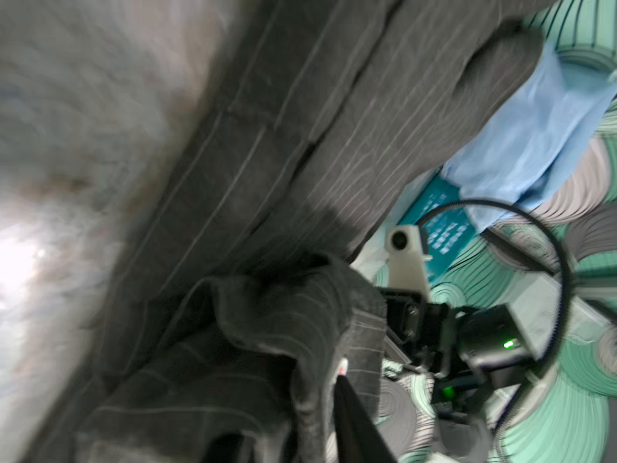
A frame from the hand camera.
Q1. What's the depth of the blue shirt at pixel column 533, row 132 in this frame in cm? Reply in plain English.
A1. The distance from the camera to the blue shirt at pixel column 533, row 132 is 32.6 centimeters.

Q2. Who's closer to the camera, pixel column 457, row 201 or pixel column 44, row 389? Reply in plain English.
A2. Depth-wise, of pixel column 457, row 201 and pixel column 44, row 389, the nearer is pixel column 44, row 389.

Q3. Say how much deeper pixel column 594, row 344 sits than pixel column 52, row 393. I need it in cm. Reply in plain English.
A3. With pixel column 52, row 393 set to zero depth, pixel column 594, row 344 sits at 57.9 centimeters.

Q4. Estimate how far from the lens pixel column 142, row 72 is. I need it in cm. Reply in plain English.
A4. Looking through the camera, pixel column 142, row 72 is about 5.7 centimeters away.

